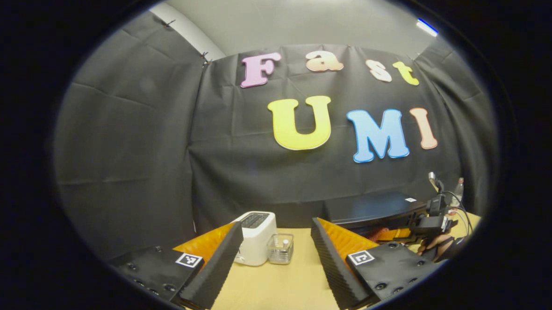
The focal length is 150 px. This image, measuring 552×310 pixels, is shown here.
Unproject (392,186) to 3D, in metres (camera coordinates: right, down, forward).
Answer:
(0.649, 0.196, 0.625)

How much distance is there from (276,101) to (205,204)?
808 mm

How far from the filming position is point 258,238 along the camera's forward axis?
0.374 m

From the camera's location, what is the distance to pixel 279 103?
81.8 centimetres

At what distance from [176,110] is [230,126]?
0.366 metres

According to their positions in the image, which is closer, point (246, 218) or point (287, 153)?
point (246, 218)

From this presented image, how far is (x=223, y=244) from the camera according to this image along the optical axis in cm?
9.3

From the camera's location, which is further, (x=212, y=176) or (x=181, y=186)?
(x=212, y=176)

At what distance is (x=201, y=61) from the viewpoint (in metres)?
0.999

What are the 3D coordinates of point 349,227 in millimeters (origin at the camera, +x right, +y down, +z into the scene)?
(204, 227, 330)

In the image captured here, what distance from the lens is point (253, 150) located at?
0.789 meters

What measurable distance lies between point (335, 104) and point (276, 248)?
0.837 metres

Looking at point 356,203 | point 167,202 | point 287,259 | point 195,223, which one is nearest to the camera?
point 287,259

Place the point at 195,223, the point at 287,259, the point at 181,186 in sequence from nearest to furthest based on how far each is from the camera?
the point at 287,259 → the point at 181,186 → the point at 195,223

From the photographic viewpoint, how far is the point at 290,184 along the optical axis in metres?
0.743

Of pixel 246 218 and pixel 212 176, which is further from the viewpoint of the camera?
pixel 212 176

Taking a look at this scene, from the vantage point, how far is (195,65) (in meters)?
0.907

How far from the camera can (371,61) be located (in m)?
0.756

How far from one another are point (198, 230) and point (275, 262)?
2.044 feet

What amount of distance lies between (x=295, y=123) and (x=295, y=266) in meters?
0.759

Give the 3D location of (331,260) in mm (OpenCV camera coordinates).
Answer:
(37, 79, 69)

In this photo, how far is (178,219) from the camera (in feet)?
1.933

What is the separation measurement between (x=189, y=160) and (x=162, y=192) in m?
0.284
